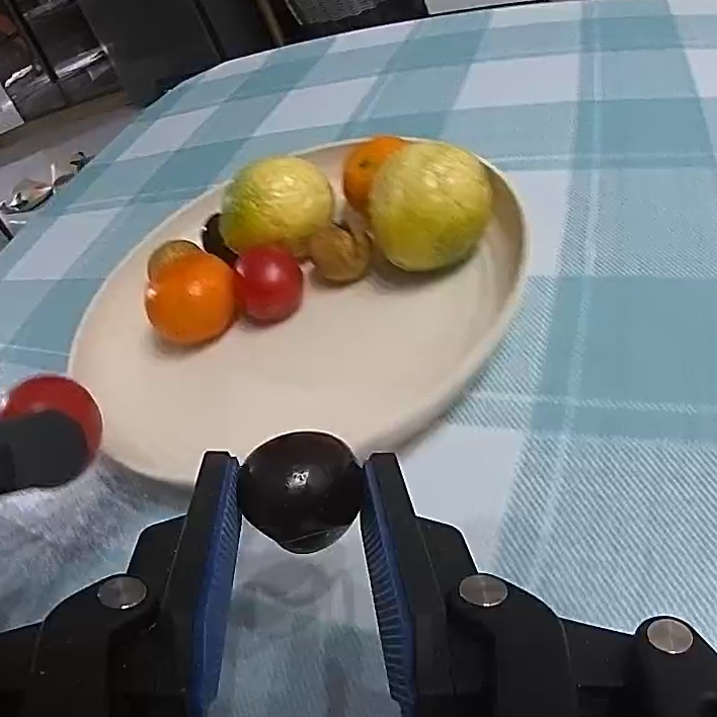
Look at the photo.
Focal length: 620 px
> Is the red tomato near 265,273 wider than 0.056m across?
No.
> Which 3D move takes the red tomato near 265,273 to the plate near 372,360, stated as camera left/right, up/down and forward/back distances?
0.039m to the right / 0.033m down / 0.023m back.
